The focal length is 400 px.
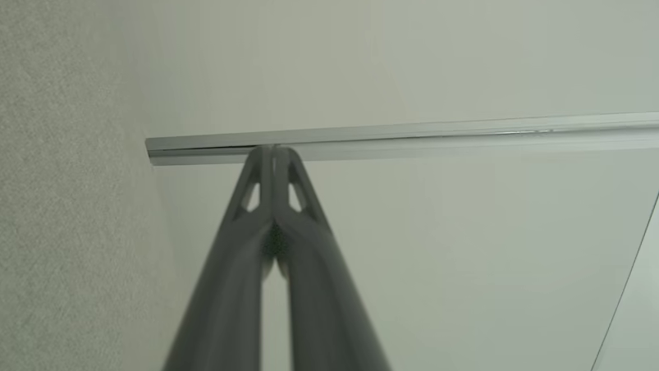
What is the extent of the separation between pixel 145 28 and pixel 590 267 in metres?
0.951

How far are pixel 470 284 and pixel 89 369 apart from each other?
0.744 m

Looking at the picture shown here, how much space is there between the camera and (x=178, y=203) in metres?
0.792

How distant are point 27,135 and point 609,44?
776 mm

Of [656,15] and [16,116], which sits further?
[656,15]

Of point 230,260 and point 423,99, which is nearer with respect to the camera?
point 230,260

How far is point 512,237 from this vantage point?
32.21 inches

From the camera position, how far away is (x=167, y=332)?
1.405 feet

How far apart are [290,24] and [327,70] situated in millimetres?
102

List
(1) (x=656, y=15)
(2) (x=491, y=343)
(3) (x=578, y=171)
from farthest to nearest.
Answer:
1. (2) (x=491, y=343)
2. (3) (x=578, y=171)
3. (1) (x=656, y=15)

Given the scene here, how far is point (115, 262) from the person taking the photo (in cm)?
31.1

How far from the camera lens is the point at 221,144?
0.734m

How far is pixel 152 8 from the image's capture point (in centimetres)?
59.0

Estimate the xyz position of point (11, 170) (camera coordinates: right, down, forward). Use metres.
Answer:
(-0.168, -0.007, 0.193)

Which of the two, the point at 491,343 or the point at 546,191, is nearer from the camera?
the point at 546,191

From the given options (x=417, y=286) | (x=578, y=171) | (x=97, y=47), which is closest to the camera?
(x=97, y=47)

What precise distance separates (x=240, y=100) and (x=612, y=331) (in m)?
0.931

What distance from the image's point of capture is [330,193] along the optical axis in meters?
0.790

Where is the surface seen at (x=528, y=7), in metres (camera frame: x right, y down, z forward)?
(0.304, -0.272, 0.615)

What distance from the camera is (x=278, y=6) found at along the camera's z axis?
60.9 centimetres

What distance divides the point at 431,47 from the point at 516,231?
15.32 inches

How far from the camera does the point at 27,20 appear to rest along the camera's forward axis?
0.204 metres

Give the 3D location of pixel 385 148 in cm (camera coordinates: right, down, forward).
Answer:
(9.9, -6.9, 73.7)
